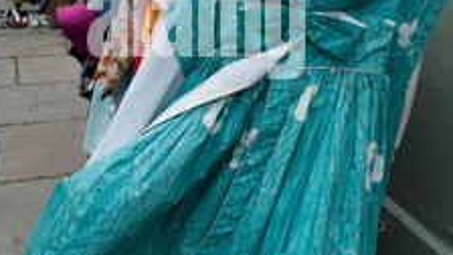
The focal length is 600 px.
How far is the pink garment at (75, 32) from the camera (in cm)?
206.1
